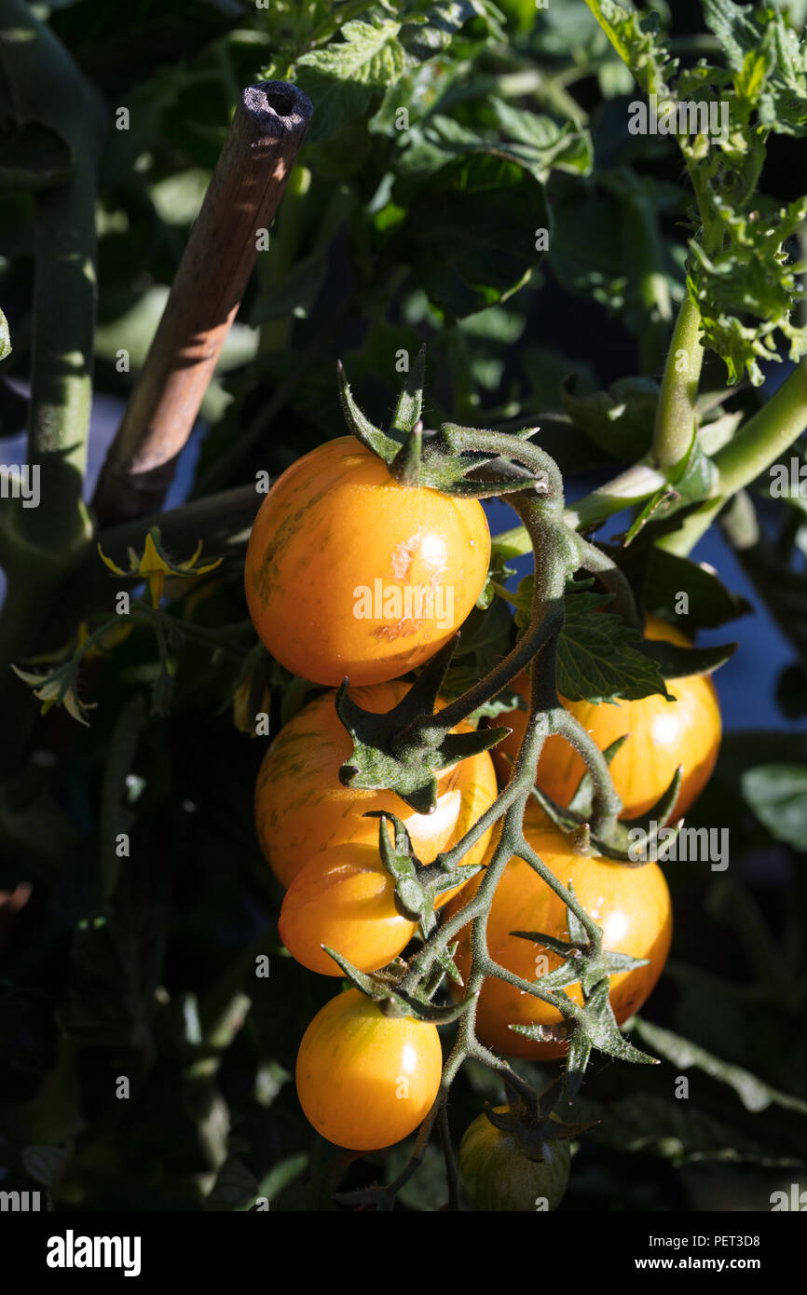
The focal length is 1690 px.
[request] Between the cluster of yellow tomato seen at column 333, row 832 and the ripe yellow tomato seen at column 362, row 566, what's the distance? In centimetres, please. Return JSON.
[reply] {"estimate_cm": 4.7}
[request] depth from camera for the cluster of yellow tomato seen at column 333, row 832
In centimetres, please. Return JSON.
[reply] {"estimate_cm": 28.4}
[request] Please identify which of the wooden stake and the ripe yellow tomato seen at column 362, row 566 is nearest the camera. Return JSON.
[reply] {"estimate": "ripe yellow tomato"}
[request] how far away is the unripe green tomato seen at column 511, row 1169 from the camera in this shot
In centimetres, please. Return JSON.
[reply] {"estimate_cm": 28.0}
